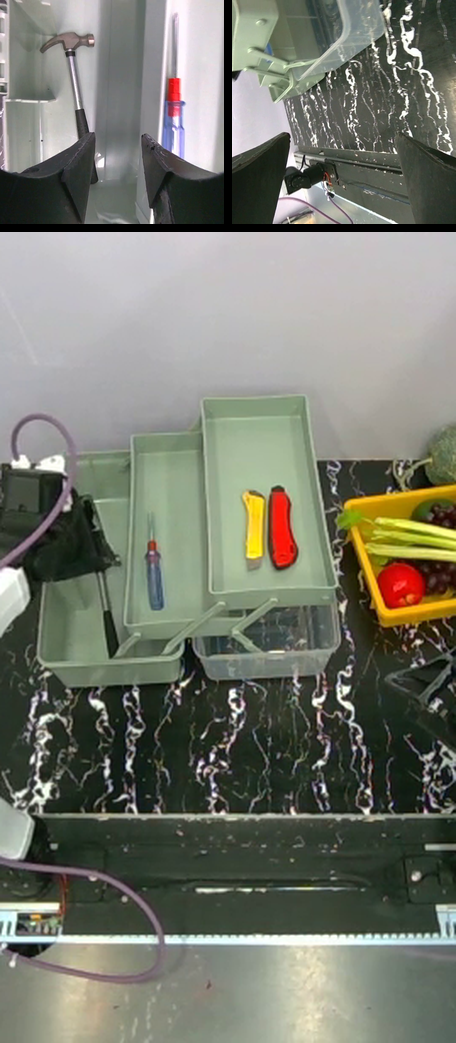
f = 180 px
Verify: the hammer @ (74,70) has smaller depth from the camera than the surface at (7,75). No.
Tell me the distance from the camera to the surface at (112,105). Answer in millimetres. ~317 millimetres.
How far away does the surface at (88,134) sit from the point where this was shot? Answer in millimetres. ~139 millimetres.
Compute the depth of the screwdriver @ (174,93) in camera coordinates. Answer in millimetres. ~189 millimetres.
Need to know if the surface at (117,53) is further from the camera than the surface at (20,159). Yes.
